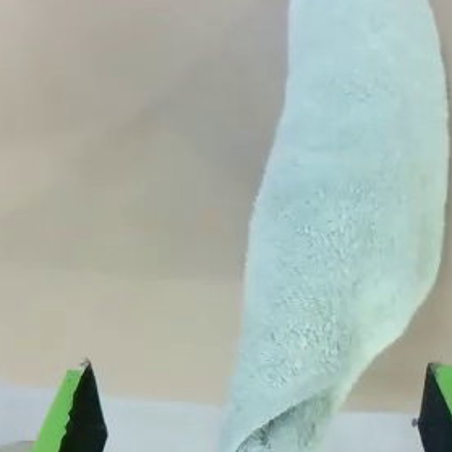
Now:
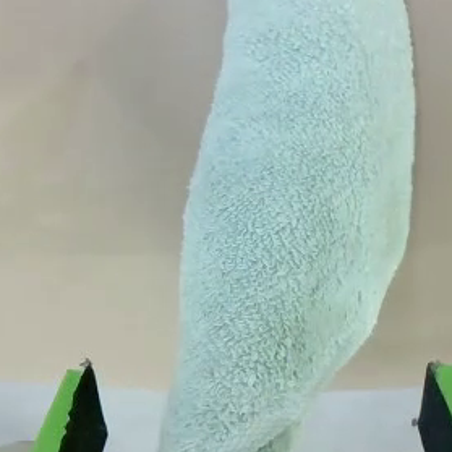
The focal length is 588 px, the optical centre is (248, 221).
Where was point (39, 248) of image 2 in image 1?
[103, 268]
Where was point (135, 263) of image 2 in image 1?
[191, 286]
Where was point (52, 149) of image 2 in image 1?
[122, 179]
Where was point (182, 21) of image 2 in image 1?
[247, 71]
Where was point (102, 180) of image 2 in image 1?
[167, 209]
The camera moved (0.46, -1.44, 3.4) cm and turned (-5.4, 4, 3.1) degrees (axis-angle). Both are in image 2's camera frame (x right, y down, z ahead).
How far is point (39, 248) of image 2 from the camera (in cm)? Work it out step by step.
In image 1: (103, 268)
Lens distortion: too large to triangulate
Estimated depth: about 33.4 cm
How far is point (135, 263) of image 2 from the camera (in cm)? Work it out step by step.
In image 1: (191, 286)
Lens distortion: small
Without the rotation = (191, 286) rotated by (5.4, -4, -3.1) degrees = (152, 235)
Shift in y = 235 - 263 = -28 px
Pixels from centre = 235 - 221 = 14 px
Depth = (focal length * move down - pixels from centre * move ahead) / shift = (588 * (-1.44) - 14 * 3.4) / (-28) = (-846.72 - 47.6) / (-28) = -894.32 / (-28) = 31.9 cm
